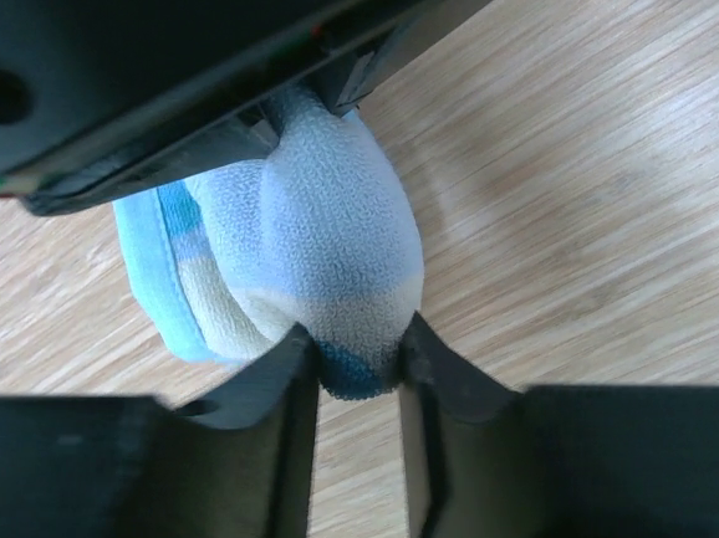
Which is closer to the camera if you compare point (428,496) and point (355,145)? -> point (428,496)
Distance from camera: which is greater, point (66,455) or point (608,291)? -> point (608,291)
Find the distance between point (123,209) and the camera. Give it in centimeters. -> 15.6
